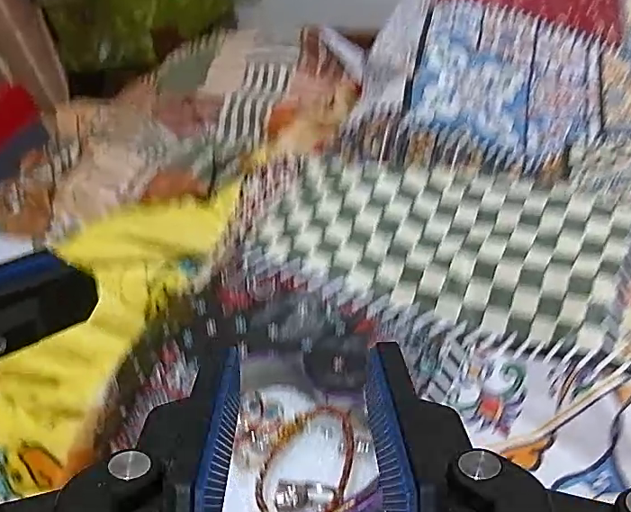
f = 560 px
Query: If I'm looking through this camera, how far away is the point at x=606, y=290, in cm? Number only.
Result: 27.5
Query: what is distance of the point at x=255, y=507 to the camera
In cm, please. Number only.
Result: 22.2
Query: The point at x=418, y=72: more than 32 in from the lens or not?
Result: nope
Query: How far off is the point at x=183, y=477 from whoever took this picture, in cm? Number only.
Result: 8.2
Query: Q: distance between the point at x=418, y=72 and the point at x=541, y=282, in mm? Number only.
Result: 334
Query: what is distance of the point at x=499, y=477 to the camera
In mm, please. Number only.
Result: 79
